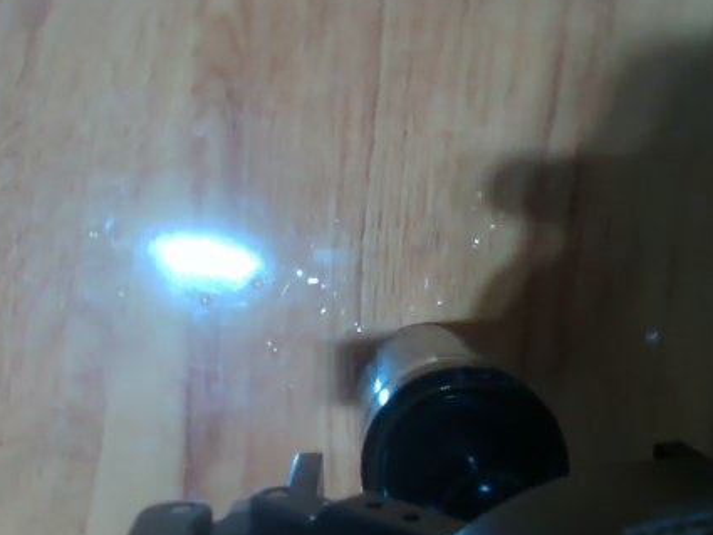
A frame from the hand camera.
[request] I'm wondering how far the spot at [69, 446] is from the spot at [492, 228]. (in m) Digits only.
[reply] 0.21
[request] Tell me the distance from the viewpoint to the spot at [130, 99]. (in m) Digits only.
[reply] 0.34
[request] Is distance camera to the spot at [69, 446] smaller than 0.2 m? Write 1 for yes and 0 for no.
[reply] 0
[request] Need depth of the spot at [12, 312] from the camera. (in m) Digits only.
[reply] 0.34
[request] The spot at [156, 500]: more than 0.5 m from the lens or not? Write 1 for yes and 0 for no.
[reply] 0
[request] does the spot at [217, 337] sit further than 0.14 m away from the lens
Write 1 for yes and 0 for no.
[reply] 1
[request] What depth does the camera see the spot at [492, 228] at? (in m) Digits only.
[reply] 0.34
